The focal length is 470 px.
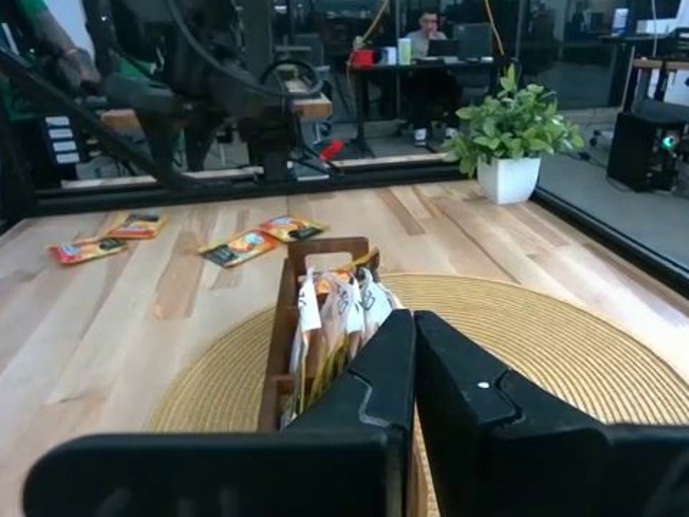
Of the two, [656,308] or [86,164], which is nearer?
[656,308]

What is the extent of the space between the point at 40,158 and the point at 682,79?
3.817 meters

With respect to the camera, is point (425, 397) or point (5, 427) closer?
point (425, 397)

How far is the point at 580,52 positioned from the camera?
11.802 ft

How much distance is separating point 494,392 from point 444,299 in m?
0.371

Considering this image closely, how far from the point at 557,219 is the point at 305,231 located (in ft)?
1.091

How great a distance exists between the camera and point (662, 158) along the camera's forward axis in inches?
112.97

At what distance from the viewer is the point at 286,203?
0.714 metres

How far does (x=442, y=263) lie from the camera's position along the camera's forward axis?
0.498 metres

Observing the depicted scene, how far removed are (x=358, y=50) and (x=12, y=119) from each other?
2983mm

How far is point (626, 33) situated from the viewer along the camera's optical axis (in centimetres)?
341.0

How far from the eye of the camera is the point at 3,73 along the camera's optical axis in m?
0.650

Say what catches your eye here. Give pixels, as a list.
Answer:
- box (322,322)

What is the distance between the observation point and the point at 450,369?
0.246ft

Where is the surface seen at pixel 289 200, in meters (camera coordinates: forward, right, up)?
(0.721, -0.083, 0.089)

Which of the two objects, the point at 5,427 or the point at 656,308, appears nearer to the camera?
the point at 5,427

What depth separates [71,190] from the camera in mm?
733

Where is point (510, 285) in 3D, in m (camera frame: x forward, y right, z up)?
(0.443, 0.162, -0.026)
